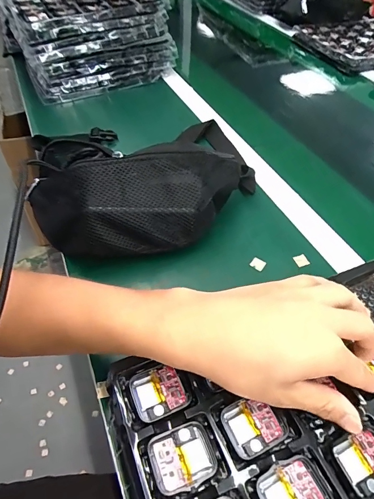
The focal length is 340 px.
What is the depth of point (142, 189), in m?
0.365
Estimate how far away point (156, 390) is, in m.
0.257
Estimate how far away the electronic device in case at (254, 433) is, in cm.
24.9
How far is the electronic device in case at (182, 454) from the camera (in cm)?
23.4
